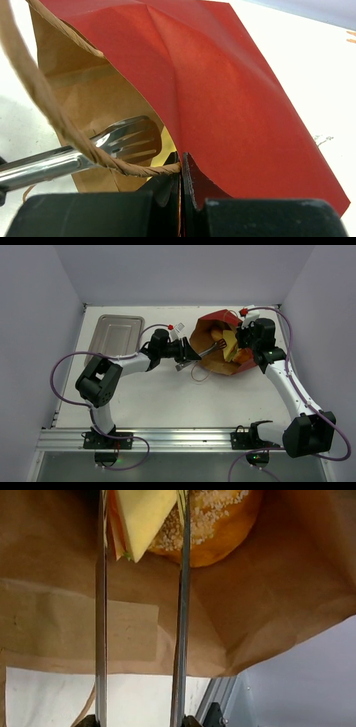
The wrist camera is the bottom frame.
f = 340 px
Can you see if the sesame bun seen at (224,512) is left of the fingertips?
No

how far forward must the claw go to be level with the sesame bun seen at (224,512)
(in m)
0.178m

